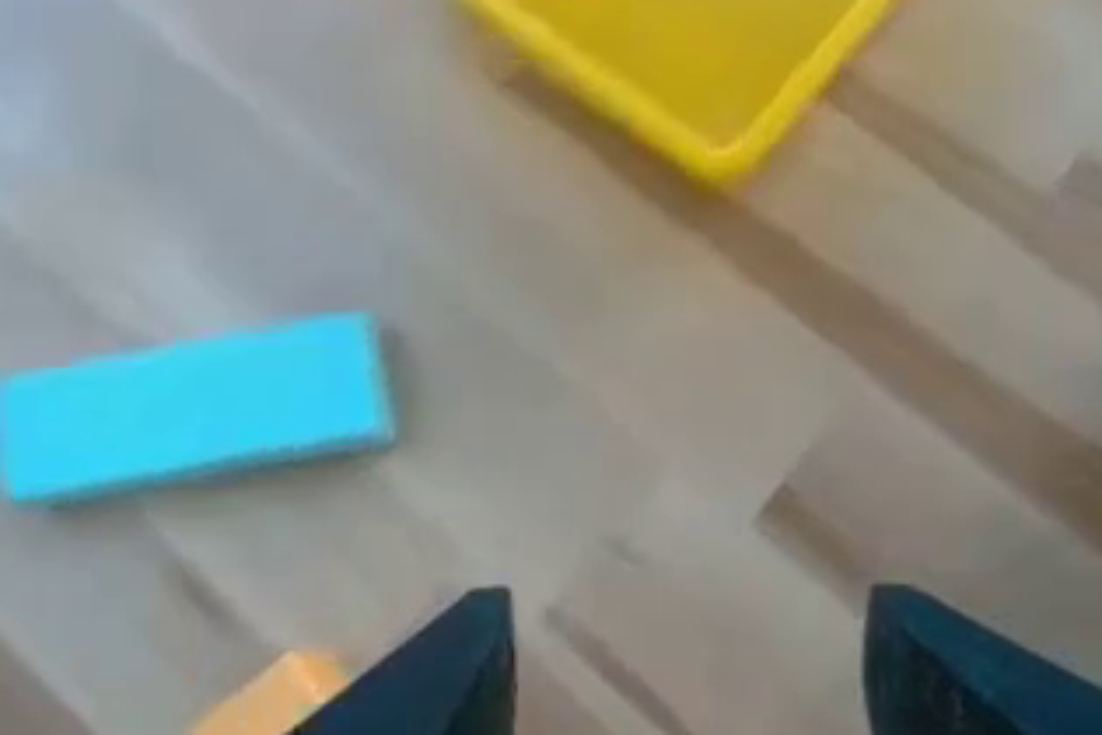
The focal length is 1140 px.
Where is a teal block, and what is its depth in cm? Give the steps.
Position in the image: (197, 407)
Edge pixels: (178, 345), (201, 476)
Span in the image = √((201 - 178)² + (476 - 345)²) = 133 px
Real span ≈ 3.0 cm
Distance from the camera = focal length × real span / span in the image = 1140 × 3.0 / 133 = 25.7 cm
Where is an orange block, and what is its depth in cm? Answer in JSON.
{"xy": [299, 677], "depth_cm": 22.9}
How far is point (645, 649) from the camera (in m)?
0.252
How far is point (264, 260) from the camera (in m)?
0.274
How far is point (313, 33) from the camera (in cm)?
28.1
